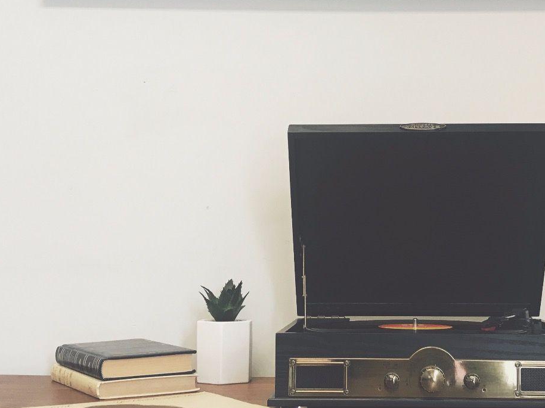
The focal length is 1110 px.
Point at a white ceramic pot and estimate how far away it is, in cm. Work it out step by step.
Location: (223, 351)
Endpoints: (222, 383), (226, 321)
Apparent span = √((226 - 222)² + (383 - 321)²) = 62 px
Actual span ≈ 8.5 cm
Distance from the camera = focal length × actual span / apparent span = 1110 × 8.5 / 62 = 152.2 cm
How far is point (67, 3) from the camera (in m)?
1.635
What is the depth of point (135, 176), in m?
1.636
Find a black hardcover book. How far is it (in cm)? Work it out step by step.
Location: (126, 358)
Endpoints: (55, 357), (193, 360)
Apparent span = √((193 - 55)² + (360 - 357)²) = 138 px
Actual span ≈ 17.6 cm
Distance from the camera = focal length × actual span / apparent span = 1110 × 17.6 / 138 = 141.6 cm
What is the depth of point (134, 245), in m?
1.635
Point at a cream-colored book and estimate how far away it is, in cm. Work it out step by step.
Location: (125, 385)
Endpoints: (50, 376), (198, 389)
Apparent span = √((198 - 50)² + (389 - 376)²) = 149 px
Actual span ≈ 18.9 cm
Distance from the camera = focal length × actual span / apparent span = 1110 × 18.9 / 149 = 140.8 cm
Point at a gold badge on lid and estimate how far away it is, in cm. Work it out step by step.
Location: (423, 126)
Endpoints: (400, 126), (445, 125)
Apparent span = √((445 - 400)² + (126 - 125)²) = 45 px
Actual span ≈ 5.7 cm
Distance from the camera = focal length × actual span / apparent span = 1110 × 5.7 / 45 = 140.6 cm
